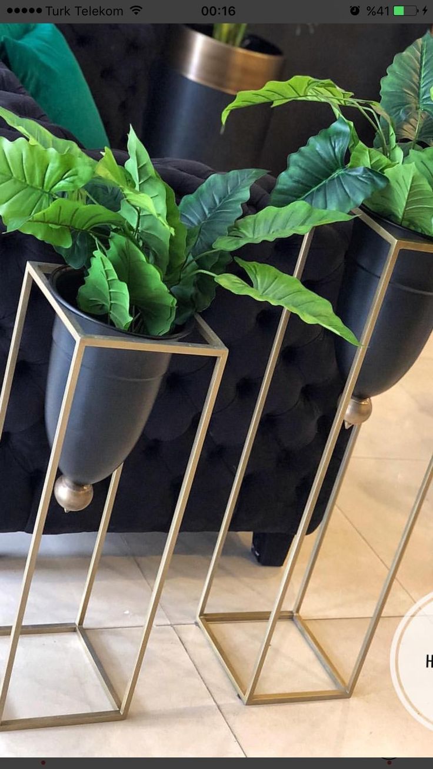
(1) Which lies at a shorter distance from the camera: the black plant pot located at (98, 391) or the square metal frame base located at (272, 696)? Answer in a sentence.
Solution: Of the square metal frame base located at (272, 696) and the black plant pot located at (98, 391), the one nearer the lens is the black plant pot.
(2) Sanity check: how long is the black planter rim located at (100, 323) really (m)? Answer in a sentence.
Solution: In real life, the black planter rim located at (100, 323) is about 0.20 meters long.
(3) The large green leaf located at (285, 295) vs the gold metal rod located at (327, 461), which is nearer the lens? Answer in a sentence.
Solution: In this photo, of the large green leaf located at (285, 295) and the gold metal rod located at (327, 461), the one closer to the camera is the large green leaf.
(4) Estimate the actual length of the gold metal rod located at (327, 461). Measure in m. Answer in a sentence.
Solution: The longest visible dimension of the gold metal rod located at (327, 461) is 0.80 meters.
